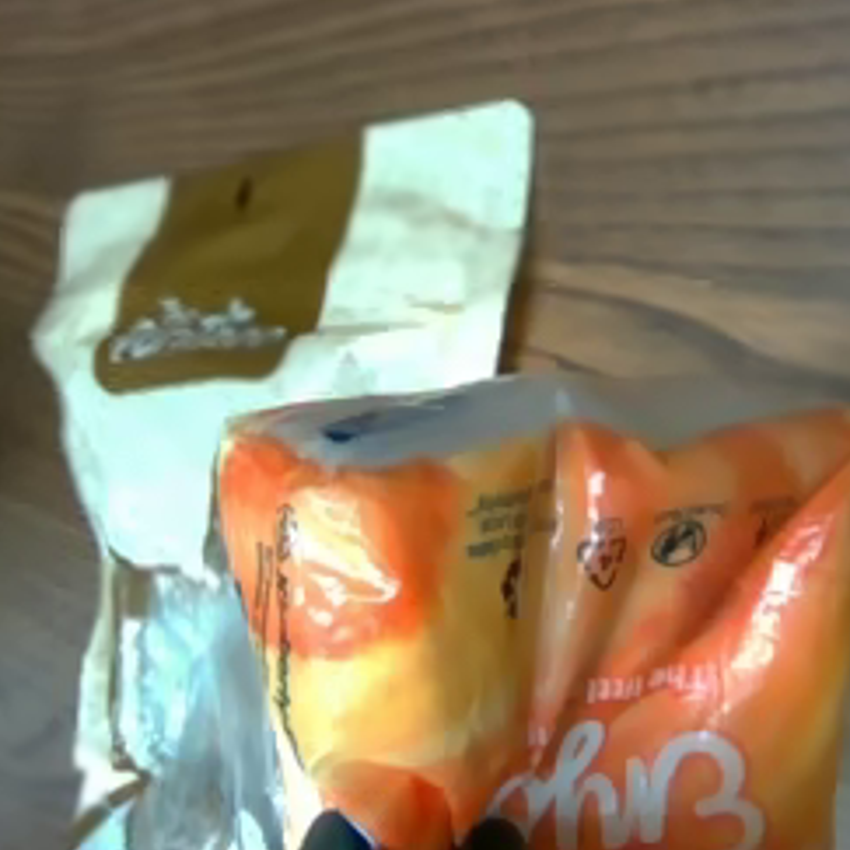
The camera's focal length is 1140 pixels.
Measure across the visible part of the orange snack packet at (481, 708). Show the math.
Real size ≈ 5.2 cm
Endpoints: (266, 681), (838, 755)
Size in the image = √((838 − 266)² + (755 − 681)²) = 577 px
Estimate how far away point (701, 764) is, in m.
0.10
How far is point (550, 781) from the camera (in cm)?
9.4
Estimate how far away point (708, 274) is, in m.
0.21
